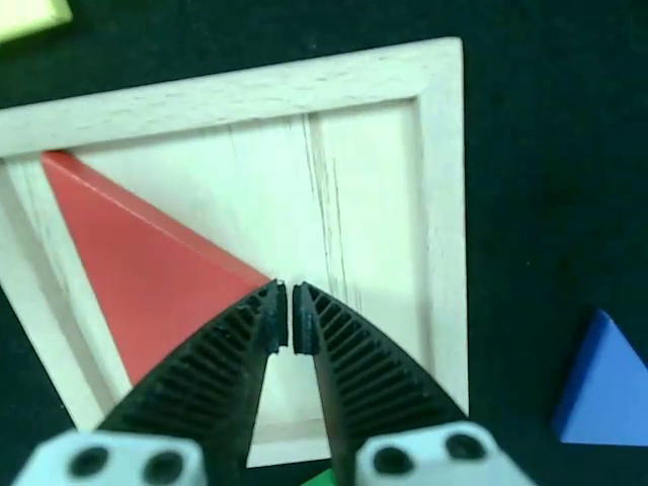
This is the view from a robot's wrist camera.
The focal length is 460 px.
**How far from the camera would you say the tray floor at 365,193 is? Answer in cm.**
12.2 centimeters

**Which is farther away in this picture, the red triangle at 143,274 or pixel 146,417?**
The red triangle at 143,274

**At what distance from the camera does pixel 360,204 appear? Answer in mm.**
123 millimeters

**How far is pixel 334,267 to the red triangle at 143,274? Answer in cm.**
5.4 centimeters

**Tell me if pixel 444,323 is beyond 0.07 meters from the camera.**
Yes

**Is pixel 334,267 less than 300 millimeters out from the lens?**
Yes

